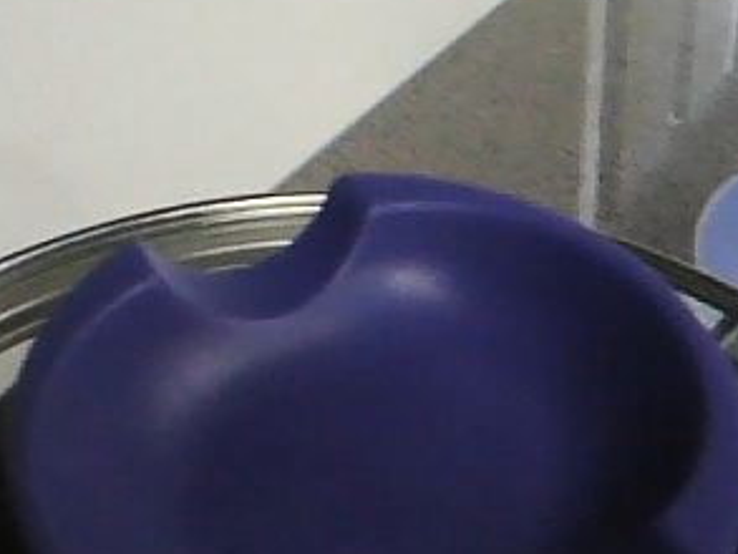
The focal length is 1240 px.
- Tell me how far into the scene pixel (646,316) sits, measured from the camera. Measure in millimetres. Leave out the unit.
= 118
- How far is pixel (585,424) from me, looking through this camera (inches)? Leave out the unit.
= 4.6
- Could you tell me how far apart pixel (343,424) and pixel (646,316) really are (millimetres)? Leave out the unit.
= 30
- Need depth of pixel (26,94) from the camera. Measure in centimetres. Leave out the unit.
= 40.4
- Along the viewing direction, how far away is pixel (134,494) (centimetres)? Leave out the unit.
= 10.5
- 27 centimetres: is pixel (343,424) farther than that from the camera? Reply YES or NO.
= NO
